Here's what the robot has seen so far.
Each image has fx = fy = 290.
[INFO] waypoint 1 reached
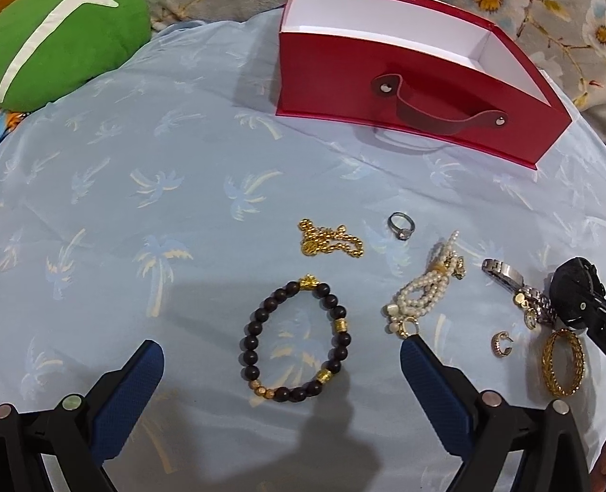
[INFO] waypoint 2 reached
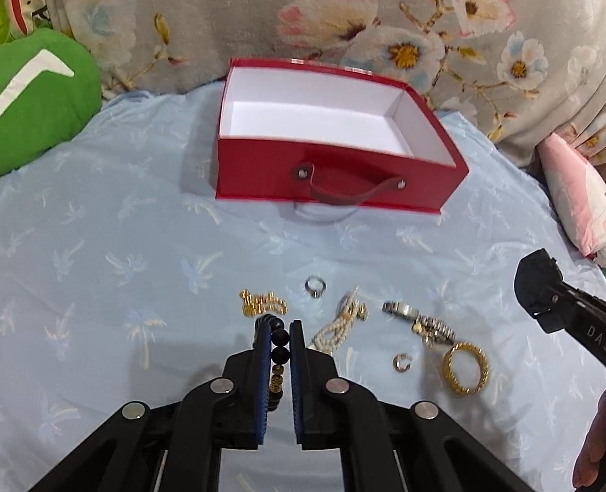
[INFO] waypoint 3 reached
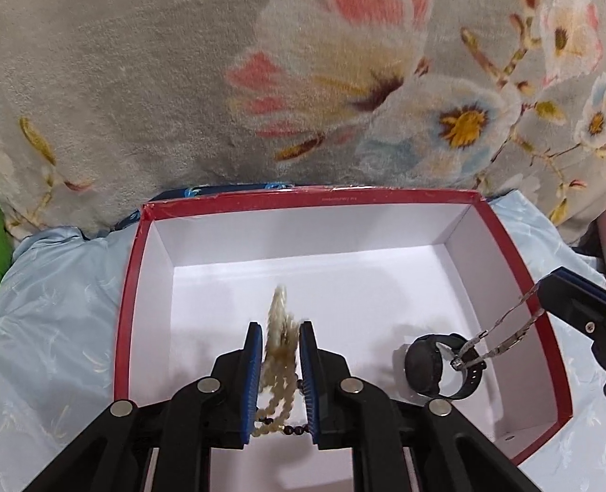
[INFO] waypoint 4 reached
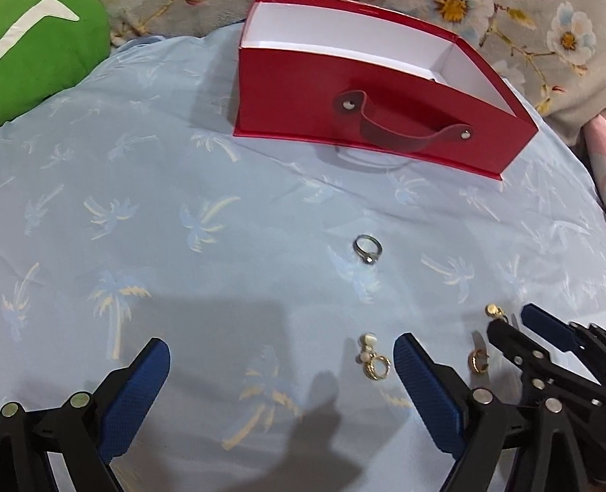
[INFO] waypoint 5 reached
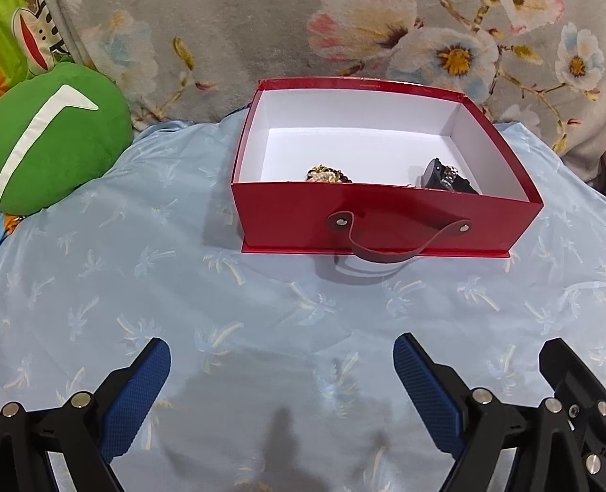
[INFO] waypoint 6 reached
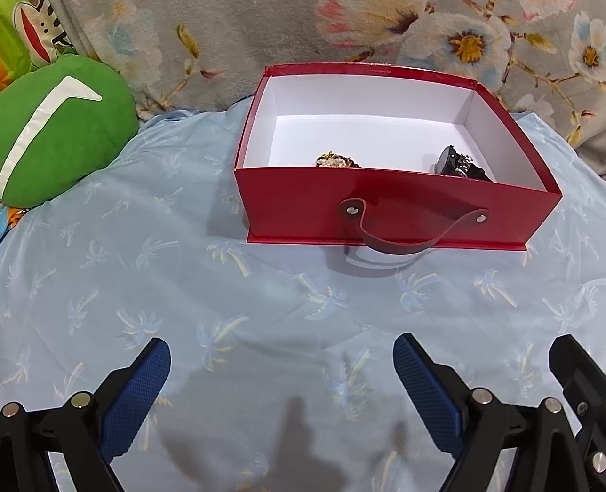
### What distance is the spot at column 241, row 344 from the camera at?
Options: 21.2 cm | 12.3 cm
21.2 cm

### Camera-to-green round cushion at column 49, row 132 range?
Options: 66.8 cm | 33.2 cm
33.2 cm

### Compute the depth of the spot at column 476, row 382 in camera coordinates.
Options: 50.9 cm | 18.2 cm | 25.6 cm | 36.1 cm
18.2 cm

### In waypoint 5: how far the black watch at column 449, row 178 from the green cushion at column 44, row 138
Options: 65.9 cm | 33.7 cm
65.9 cm

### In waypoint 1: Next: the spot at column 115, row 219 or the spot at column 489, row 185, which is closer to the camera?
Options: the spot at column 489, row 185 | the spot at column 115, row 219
the spot at column 115, row 219

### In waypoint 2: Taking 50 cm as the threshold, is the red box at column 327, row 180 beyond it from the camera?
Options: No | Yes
No

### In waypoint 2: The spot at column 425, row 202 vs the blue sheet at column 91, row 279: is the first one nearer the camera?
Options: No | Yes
No

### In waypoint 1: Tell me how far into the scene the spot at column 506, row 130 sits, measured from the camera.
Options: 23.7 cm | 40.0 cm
23.7 cm

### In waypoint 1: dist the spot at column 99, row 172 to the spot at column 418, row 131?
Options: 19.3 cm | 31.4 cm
31.4 cm

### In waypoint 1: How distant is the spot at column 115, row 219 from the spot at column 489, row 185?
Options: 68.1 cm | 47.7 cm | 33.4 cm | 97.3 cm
33.4 cm

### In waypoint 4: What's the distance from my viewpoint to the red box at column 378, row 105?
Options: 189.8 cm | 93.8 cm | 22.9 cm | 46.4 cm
22.9 cm

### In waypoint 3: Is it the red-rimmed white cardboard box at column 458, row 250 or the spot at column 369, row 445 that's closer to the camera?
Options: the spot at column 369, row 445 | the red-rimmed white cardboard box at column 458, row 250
the spot at column 369, row 445

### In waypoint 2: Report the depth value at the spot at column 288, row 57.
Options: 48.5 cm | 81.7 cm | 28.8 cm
48.5 cm

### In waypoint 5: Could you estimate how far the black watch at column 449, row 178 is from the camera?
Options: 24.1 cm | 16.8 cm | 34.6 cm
34.6 cm

